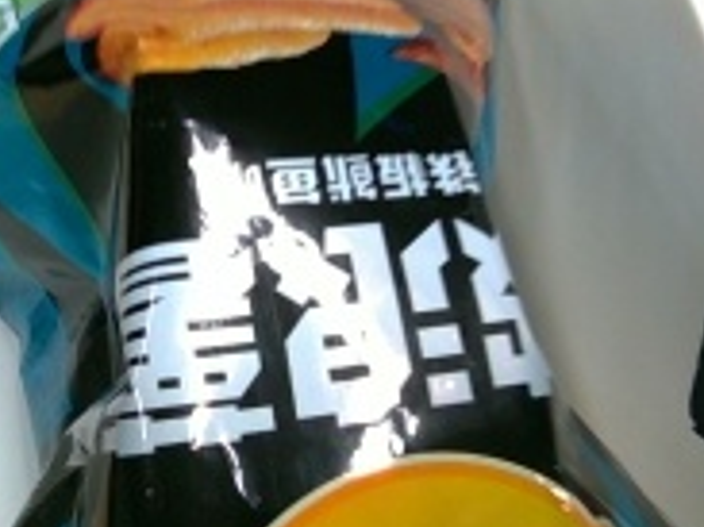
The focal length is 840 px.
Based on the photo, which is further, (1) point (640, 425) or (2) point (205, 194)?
(1) point (640, 425)

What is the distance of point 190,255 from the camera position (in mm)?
92

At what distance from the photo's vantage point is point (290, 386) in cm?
9.0

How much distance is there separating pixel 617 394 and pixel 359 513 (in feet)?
0.445

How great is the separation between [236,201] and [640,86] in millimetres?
121

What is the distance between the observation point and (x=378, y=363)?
0.093 metres

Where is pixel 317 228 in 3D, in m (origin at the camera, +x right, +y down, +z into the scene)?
(-0.004, -0.004, 0.097)

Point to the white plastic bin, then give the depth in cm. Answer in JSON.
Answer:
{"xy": [617, 117], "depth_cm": 19.3}

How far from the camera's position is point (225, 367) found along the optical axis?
0.089 m

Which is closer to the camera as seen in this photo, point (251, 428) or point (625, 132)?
point (251, 428)

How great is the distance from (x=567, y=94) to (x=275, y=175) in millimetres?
128

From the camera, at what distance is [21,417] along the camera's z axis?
0.185 m

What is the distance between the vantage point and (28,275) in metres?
0.137

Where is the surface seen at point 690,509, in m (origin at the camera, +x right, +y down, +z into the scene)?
(0.074, 0.054, 0.197)

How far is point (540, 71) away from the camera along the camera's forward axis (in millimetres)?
213

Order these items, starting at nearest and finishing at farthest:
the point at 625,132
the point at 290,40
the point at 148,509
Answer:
the point at 148,509 < the point at 290,40 < the point at 625,132

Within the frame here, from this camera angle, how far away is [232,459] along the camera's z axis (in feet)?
0.287
